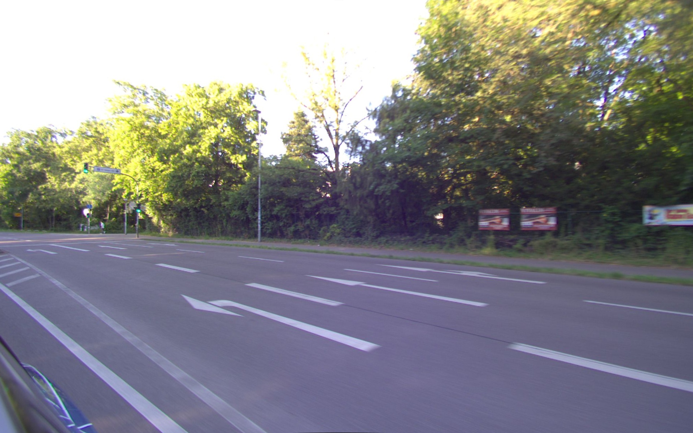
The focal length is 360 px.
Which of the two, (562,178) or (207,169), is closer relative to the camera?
(562,178)

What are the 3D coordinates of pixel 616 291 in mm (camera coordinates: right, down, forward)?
(5171, 1387, 6768)

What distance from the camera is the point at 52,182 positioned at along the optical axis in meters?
60.9

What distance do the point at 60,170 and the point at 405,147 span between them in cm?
6094

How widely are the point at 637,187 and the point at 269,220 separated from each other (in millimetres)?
19779

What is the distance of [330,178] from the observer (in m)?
26.3

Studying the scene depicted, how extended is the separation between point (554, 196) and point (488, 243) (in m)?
3.07

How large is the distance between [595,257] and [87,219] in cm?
6149

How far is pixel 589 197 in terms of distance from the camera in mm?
12312

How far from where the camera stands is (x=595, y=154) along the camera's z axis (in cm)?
1336

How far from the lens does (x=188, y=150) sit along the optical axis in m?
29.1

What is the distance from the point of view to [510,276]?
8.54 metres

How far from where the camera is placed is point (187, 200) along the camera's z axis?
30645mm

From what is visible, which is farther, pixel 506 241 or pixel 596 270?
pixel 506 241

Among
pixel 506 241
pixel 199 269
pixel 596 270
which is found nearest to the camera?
pixel 596 270

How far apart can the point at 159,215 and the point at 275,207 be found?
850 inches

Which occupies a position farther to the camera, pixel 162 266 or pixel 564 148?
pixel 564 148

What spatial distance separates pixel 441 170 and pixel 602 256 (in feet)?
24.7

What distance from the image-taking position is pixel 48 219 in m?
66.4

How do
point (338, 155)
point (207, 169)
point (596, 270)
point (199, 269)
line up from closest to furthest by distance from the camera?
point (596, 270), point (199, 269), point (338, 155), point (207, 169)

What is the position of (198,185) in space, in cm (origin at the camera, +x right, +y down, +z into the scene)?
(-1180, -241, 2977)

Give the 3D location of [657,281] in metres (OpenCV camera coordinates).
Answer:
(6.71, 1.37, 7.64)

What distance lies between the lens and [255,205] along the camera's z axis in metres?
25.4
